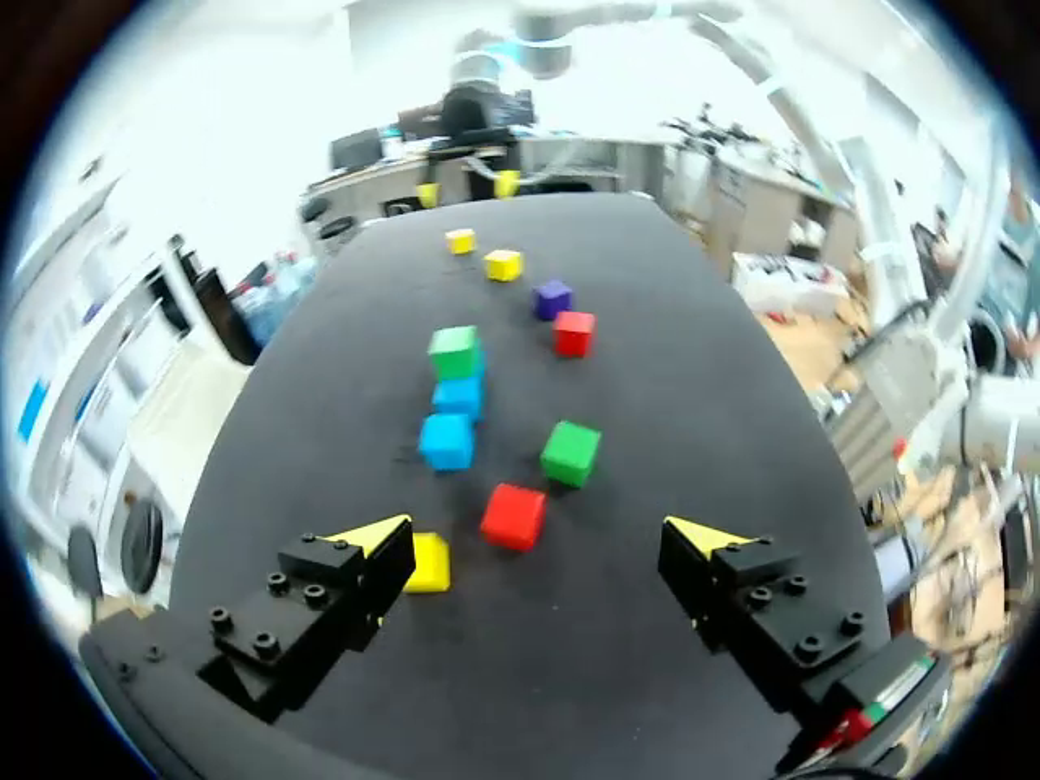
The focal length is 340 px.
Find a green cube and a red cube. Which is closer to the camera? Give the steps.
Green cube: pixel (569, 455), depth: about 22.4 cm
Red cube: pixel (514, 512), depth: about 20.1 cm
Comparison: 20.1 < 22.4
Closer to the camera: red cube
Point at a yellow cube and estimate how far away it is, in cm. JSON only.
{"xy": [504, 264], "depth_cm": 41.3}
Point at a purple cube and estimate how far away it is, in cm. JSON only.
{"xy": [554, 293], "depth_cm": 35.0}
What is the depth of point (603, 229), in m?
0.538
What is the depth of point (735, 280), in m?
1.649
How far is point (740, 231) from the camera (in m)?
1.530
